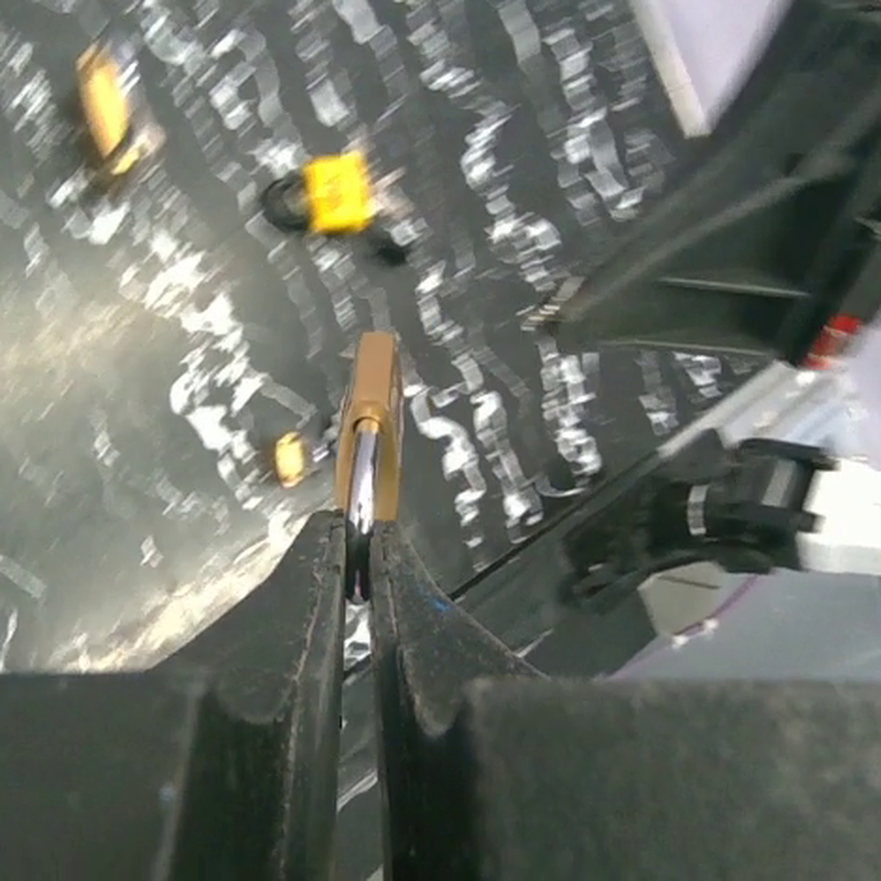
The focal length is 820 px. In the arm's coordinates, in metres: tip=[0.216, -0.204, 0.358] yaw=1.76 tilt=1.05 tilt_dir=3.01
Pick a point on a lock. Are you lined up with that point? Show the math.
Lock: pixel (370, 417)
Where the gripper would land, going straight down: (64, 518)
Error right in the picture ≈ 0.001 m
Error up in the picture ≈ 0.021 m
Picture right, in the arm's axes = (cos(yaw), sin(yaw)) = (cos(1.76), sin(1.76)) = (-0.188, 0.982)
Picture up, in the arm's axes = (-sin(yaw), cos(yaw)) = (-0.982, -0.188)
Move = error right × picture right + error up × picture up = 0.001 × (-0.188, 0.982) + 0.021 × (-0.982, -0.188) = (-0.021, -0.003) m
New position = tip + move = (0.216, -0.204) + (-0.021, -0.003) = (0.195, -0.207) m
Length of the move = √((-0.021)² + (-0.003)²) = 0.021 m
Lined up (within 0.02 m)? 0.021 ≥ 0.02, so no
